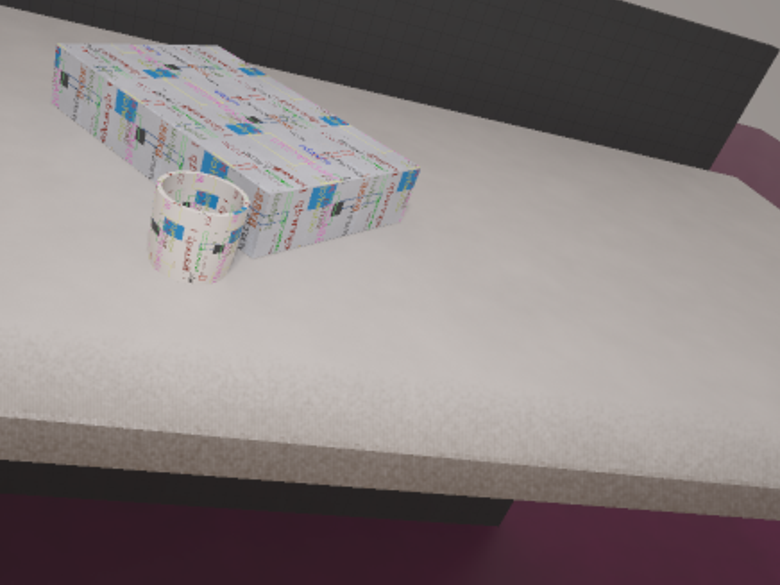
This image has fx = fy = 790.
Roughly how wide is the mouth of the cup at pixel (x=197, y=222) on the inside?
0.049 meters

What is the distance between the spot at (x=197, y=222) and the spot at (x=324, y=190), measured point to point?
0.115 meters

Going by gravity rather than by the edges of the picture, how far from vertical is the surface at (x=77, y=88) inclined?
0°

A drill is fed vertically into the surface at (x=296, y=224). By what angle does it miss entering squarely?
90°

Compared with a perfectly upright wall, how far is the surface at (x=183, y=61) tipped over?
90°

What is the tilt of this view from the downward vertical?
62°

